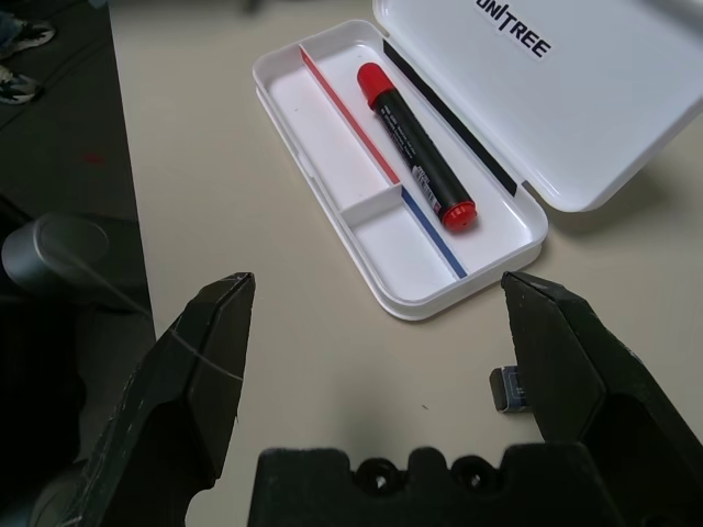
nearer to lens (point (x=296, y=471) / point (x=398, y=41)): Point (x=296, y=471).
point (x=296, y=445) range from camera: 17.7 centimeters.
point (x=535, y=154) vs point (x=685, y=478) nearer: Point (x=685, y=478).
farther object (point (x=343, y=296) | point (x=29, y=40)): Point (x=29, y=40).
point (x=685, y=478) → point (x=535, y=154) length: 17.1 centimeters.
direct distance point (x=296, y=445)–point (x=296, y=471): 12.6 centimeters.
